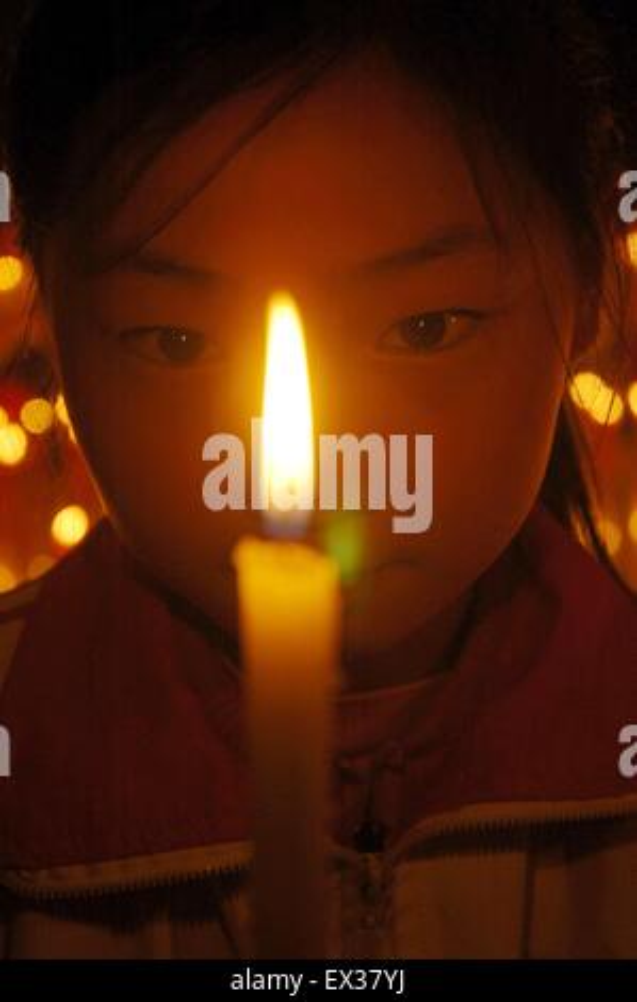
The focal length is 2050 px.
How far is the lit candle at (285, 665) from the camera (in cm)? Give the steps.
Edge pixels: (272, 297), (314, 958)
Real size ~ 10.1 cm
Size in the image = sqrt((314 - 272)**2 + (958 - 297)**2) = 662 px
Depth = focal length * real size / size in the image = 2050 * 10.1 / 662 = 31.3 cm
